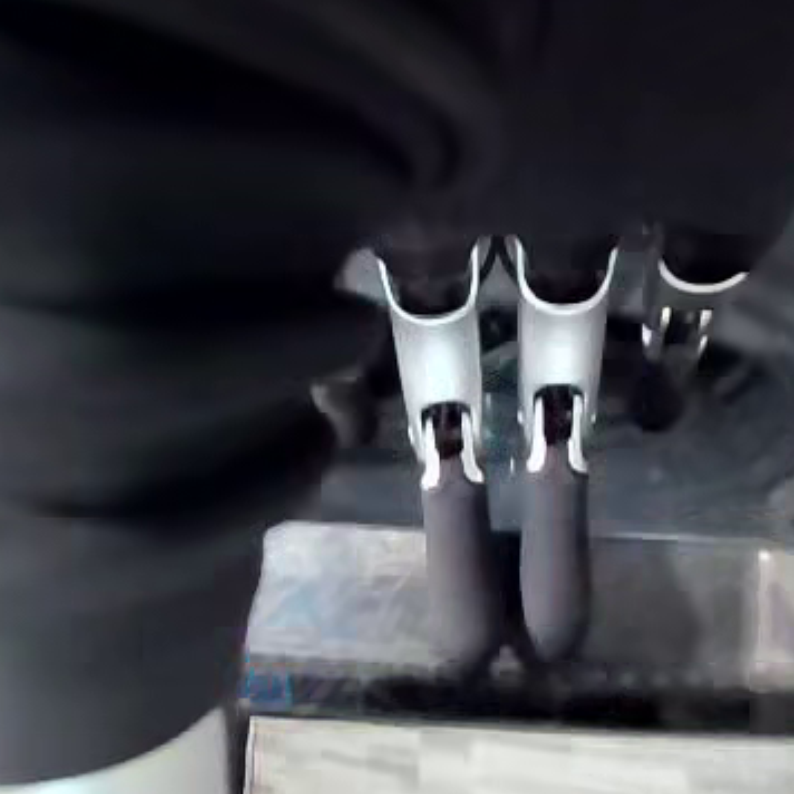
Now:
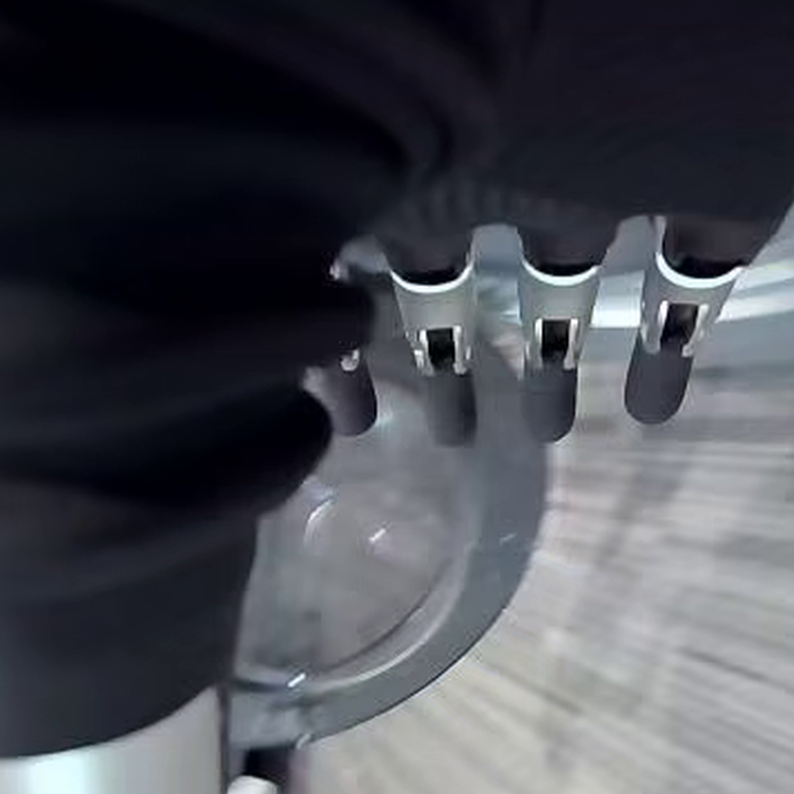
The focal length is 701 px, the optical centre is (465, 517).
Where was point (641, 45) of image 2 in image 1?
on the gripper
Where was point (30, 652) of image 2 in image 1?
on the gripper
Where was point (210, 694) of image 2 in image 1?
on the gripper
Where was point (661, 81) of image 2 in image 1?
on the gripper
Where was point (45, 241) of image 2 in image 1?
on the gripper
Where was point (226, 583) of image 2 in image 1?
on the gripper
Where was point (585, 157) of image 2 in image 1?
on the gripper
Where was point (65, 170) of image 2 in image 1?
on the gripper
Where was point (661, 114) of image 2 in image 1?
on the gripper
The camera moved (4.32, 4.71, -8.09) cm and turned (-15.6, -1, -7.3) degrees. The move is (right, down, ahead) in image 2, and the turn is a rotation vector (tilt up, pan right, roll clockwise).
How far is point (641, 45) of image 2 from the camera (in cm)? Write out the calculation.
Match in image 1: it moves with the camera, so can't triangulate
Depth by eye ≈ 6.1 cm
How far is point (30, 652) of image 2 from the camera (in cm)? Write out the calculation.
Match in image 1: it moves with the camera, so can't triangulate
Depth by eye ≈ 8.3 cm
